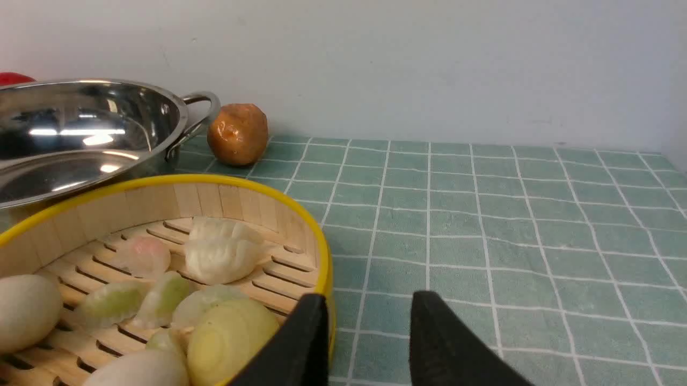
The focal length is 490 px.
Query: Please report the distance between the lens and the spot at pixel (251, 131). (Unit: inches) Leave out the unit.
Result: 19.7
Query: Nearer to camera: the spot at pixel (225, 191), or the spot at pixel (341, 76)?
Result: spot at pixel (225, 191)
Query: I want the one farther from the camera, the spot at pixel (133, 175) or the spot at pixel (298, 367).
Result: spot at pixel (133, 175)
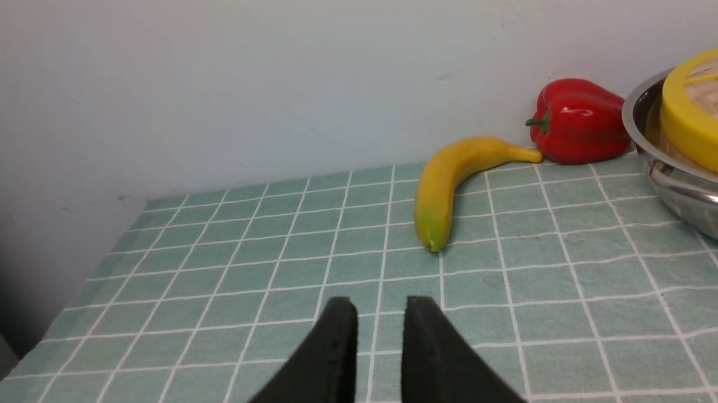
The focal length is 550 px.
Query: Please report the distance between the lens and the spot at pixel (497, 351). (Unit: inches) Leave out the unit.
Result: 13.5
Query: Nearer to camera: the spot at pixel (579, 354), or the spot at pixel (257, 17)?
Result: spot at pixel (579, 354)
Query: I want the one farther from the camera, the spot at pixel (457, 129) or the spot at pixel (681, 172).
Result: spot at pixel (457, 129)
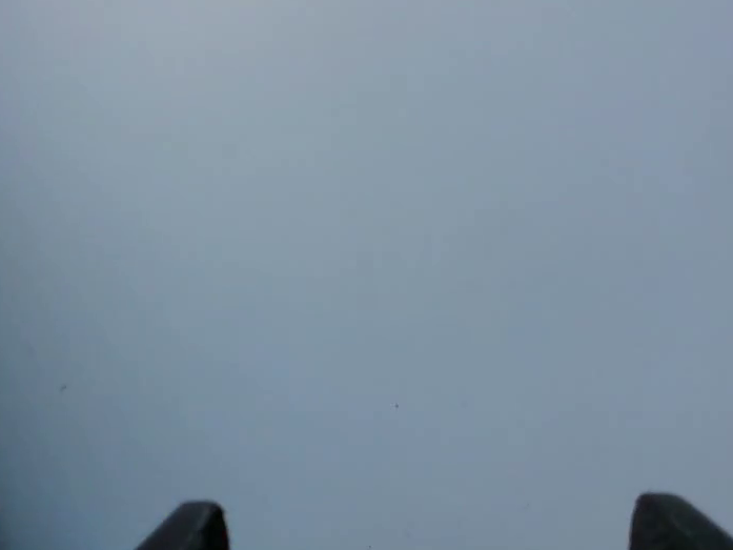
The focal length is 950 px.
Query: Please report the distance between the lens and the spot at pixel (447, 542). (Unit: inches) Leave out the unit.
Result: 26.7
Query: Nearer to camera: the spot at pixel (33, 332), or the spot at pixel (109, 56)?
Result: spot at pixel (109, 56)
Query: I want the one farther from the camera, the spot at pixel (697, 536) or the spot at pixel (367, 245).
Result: spot at pixel (367, 245)
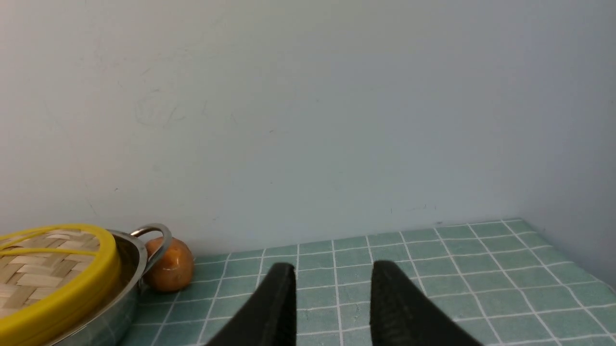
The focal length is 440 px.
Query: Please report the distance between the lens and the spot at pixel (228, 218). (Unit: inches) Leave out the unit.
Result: 23.4
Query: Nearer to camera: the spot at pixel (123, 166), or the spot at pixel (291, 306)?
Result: spot at pixel (291, 306)
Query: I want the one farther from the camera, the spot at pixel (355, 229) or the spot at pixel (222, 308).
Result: spot at pixel (355, 229)
